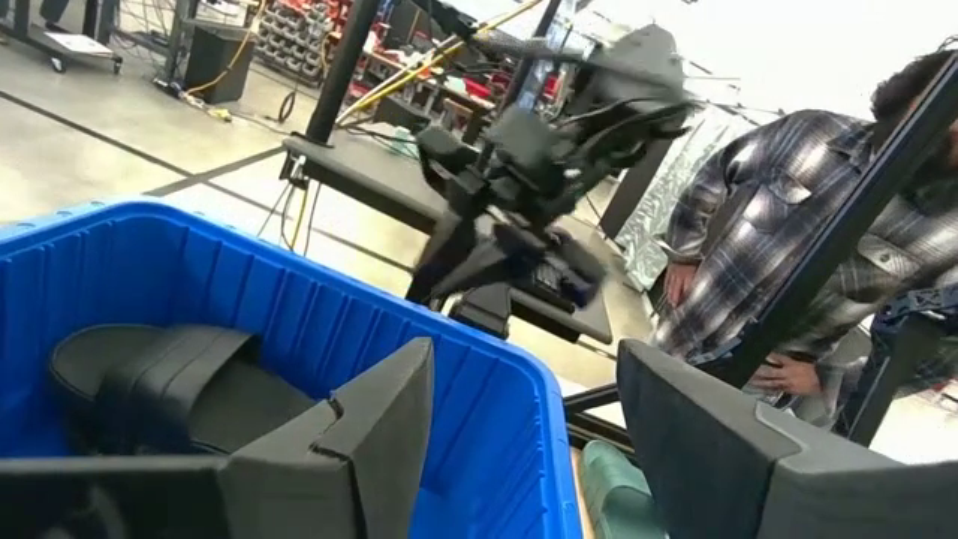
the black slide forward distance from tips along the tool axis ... 9.0 inches
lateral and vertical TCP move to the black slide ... left 10.1 inches and down 6.4 inches
